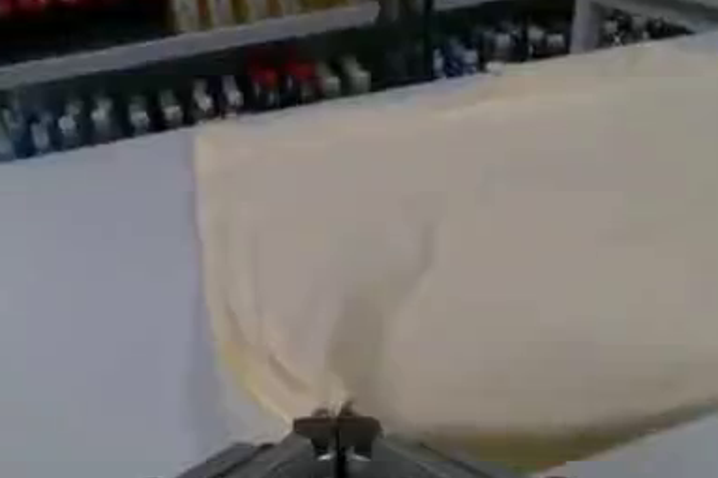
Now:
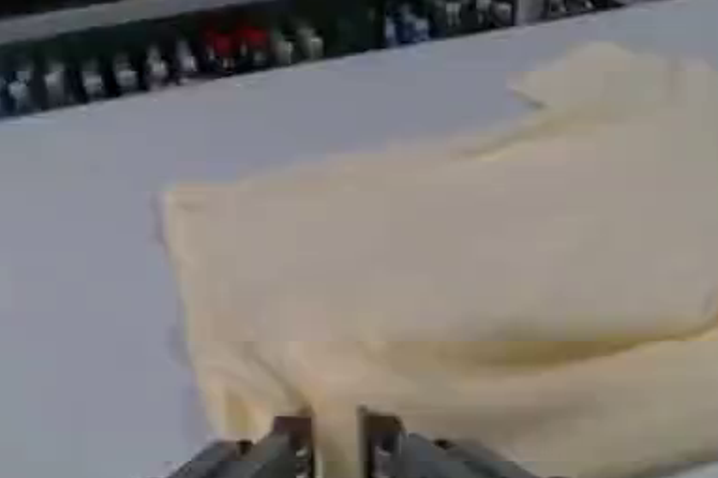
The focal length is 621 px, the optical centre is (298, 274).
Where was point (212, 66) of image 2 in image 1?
[258, 100]
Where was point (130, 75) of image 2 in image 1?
[176, 110]
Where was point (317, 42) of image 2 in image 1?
[364, 75]
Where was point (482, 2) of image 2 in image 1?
[534, 34]
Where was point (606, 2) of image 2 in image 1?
[669, 30]
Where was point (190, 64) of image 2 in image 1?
[236, 99]
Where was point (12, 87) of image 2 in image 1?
[60, 122]
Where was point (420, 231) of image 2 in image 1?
[496, 276]
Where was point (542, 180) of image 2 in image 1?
[630, 220]
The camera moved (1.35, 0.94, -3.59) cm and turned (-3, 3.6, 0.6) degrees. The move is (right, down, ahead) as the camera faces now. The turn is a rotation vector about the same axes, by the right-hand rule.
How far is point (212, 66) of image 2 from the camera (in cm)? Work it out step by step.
Same point in image 1: (258, 100)
Lens distortion: small
Corrected for the turn = (258, 100) rotated by (3, -3.6, -0.6) degrees = (216, 64)
Disparity in x = 216 - 212 = 4 px, too small to triangulate
Estimated depth: about 138.8 cm
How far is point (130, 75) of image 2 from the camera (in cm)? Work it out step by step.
Same point in image 1: (176, 110)
Lens distortion: small
Corrected for the turn = (176, 110) rotated by (3, -3.6, -0.6) degrees = (131, 74)
Disparity in x = 131 - 130 = 1 px, too small to triangulate
Estimated depth: about 136.0 cm
